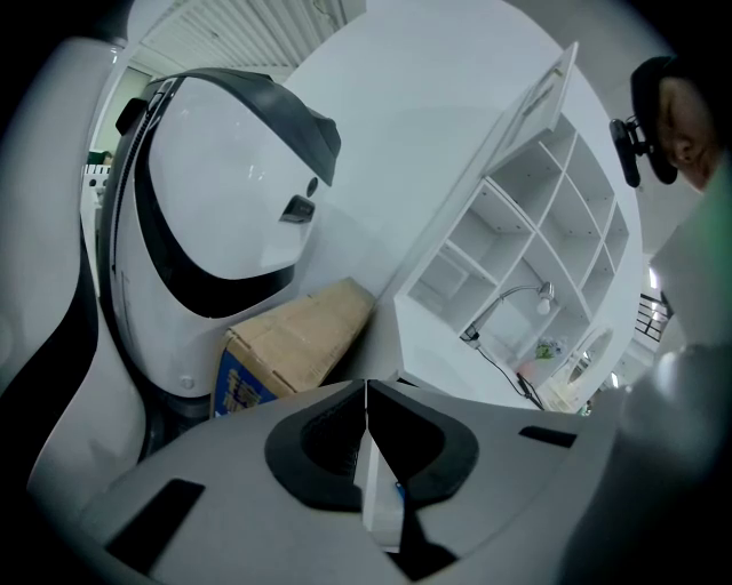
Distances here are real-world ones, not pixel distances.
<question>How long would a straight line from the spot at pixel (302, 387) to the spot at pixel (348, 141) be?</question>
<answer>94.8 centimeters.</answer>
<question>Say how far the spot at pixel (235, 154) is from the spot at pixel (317, 360).</question>
<answer>36.1 centimeters.</answer>
<question>Out of the spot at pixel (348, 141) and the spot at pixel (317, 360), which is closer in?</question>
<answer>The spot at pixel (317, 360).</answer>
<question>Distance of the spot at pixel (504, 176) from the lens?</question>
<answer>57.2 centimeters.</answer>
<question>Depth estimate for the spot at pixel (487, 387), please.</question>
<answer>36.1 centimeters.</answer>
<question>Seen from the camera, which is farther off, the spot at pixel (235, 154) or the spot at pixel (424, 231)?</question>
<answer>The spot at pixel (424, 231).</answer>
<question>From the camera, how far is the spot at pixel (302, 387)?</question>
<answer>21.4 centimeters.</answer>
